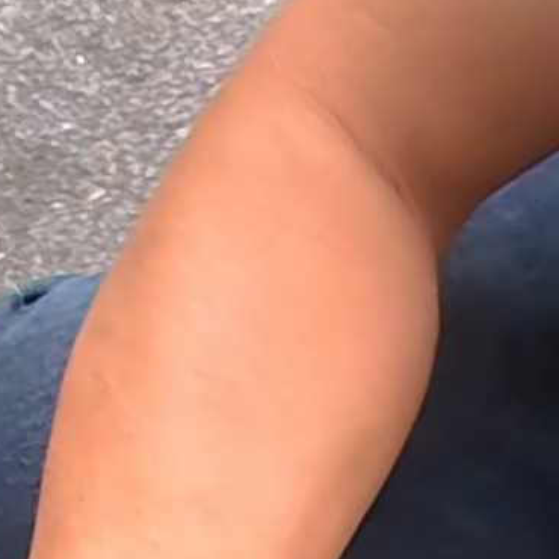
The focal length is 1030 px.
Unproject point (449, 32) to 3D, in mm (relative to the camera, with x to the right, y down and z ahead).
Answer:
(40, -58, 249)

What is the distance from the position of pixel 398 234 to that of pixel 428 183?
0.063ft

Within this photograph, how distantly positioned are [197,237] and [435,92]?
0.068m

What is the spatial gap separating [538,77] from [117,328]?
0.118 m

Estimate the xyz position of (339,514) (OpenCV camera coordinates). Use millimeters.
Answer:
(14, 56, 242)

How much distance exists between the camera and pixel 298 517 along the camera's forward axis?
234 mm

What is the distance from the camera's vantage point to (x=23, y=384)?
292 millimetres

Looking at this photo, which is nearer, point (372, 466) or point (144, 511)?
point (144, 511)

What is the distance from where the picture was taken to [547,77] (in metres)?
0.254

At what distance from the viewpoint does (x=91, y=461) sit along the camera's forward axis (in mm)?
236

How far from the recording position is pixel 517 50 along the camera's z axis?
0.249 meters

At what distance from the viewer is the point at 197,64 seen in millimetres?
955

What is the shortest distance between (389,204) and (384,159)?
12mm

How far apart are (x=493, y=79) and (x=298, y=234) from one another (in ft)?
0.195

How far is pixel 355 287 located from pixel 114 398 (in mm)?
64

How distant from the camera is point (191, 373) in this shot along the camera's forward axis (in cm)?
23.8

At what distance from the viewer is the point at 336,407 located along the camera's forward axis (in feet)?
0.796

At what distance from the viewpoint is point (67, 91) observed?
933 mm

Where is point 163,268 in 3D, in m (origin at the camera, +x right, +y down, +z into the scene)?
(-0.029, -0.003, 0.256)
